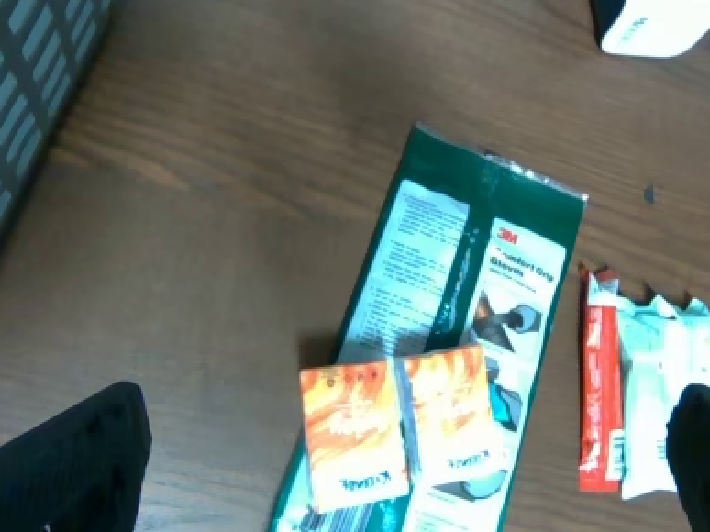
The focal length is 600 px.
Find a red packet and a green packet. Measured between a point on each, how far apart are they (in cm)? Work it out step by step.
Red packet: pixel (602, 446), depth: about 39.6 cm
Green packet: pixel (463, 272), depth: about 40.6 cm
Gap in the image plane: about 14.8 cm
Depth gap = 40.6 - 39.6 = 1.0 cm
Distance = sqrt(gap in the image plane^2 + depth gap^2) = sqrt(14.8^2 + 1.0^2) = 14.8 cm
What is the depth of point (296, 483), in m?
0.35
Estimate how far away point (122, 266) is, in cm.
36.0
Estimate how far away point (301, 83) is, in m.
0.42
